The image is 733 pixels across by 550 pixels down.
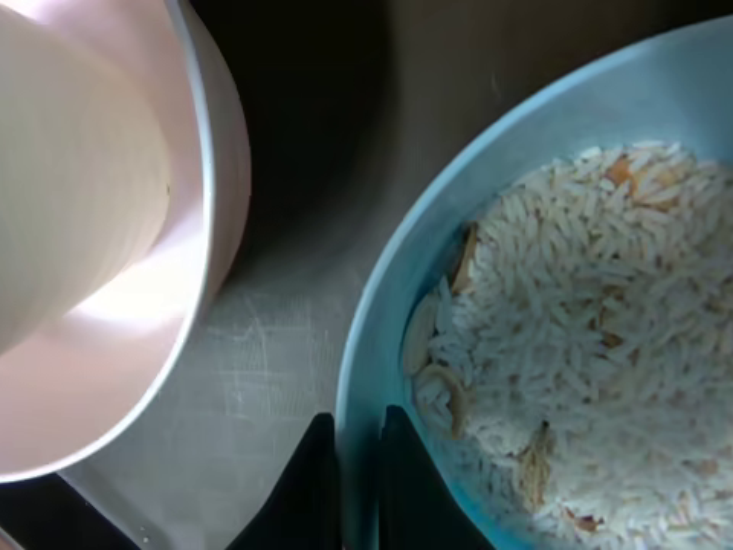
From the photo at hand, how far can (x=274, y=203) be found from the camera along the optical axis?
4.78 inches

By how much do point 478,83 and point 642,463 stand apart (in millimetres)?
88

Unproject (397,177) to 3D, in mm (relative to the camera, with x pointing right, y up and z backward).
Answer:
(7, 23, -116)

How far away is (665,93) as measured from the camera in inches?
3.45

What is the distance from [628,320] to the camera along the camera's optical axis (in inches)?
3.98

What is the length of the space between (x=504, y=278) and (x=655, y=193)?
0.033 meters

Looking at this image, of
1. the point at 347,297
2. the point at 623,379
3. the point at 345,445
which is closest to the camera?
the point at 345,445

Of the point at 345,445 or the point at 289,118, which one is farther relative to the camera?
the point at 289,118

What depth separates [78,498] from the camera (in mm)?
152

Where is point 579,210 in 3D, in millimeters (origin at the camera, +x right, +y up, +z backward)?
(42, 13, -99)

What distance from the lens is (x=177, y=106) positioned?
117 mm

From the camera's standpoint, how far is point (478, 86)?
0.357 ft

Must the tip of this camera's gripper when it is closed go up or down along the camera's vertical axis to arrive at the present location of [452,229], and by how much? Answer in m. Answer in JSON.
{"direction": "up", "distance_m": 0.043}

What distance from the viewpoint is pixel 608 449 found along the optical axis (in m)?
0.106

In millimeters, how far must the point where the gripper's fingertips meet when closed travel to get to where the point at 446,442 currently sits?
25

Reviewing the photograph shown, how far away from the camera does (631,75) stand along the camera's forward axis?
0.084m

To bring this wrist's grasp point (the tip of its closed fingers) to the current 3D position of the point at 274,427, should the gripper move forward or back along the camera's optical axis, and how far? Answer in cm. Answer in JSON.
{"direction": "forward", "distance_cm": 4.2}

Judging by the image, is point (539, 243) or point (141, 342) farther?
point (141, 342)

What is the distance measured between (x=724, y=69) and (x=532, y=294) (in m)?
0.050

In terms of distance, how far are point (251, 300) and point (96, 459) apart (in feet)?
0.246

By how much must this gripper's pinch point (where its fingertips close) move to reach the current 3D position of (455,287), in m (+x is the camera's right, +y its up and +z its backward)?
(0.022, 0.032, -0.009)

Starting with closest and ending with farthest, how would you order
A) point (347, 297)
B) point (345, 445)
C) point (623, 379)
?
point (345, 445), point (623, 379), point (347, 297)

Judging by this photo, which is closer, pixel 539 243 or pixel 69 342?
pixel 539 243

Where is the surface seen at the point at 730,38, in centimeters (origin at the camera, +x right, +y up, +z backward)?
(5.7, 3.7, -7.9)

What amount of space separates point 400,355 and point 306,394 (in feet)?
0.133

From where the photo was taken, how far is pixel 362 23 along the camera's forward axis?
10.9 centimetres
